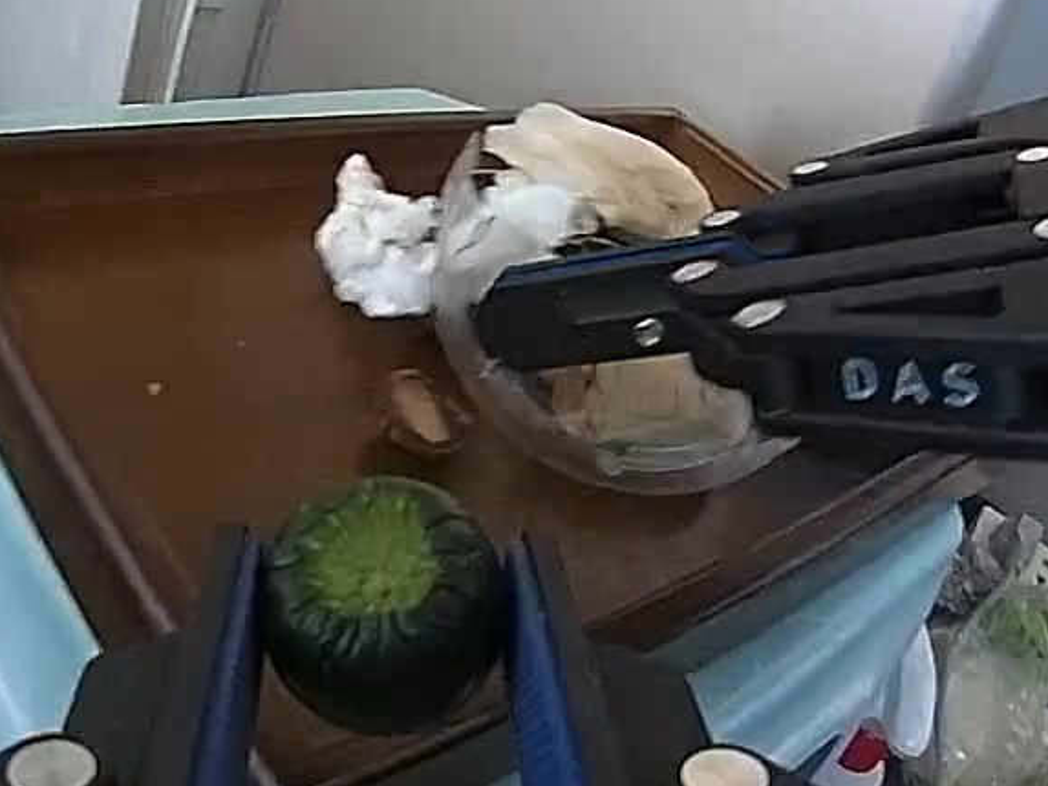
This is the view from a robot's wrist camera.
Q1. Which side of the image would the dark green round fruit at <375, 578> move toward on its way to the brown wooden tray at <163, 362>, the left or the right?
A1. Left.

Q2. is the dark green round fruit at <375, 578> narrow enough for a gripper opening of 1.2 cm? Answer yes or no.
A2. No.

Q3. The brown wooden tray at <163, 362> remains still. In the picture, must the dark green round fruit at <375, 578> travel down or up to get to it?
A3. Up.

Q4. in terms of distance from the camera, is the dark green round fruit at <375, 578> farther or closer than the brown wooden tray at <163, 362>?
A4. Closer.

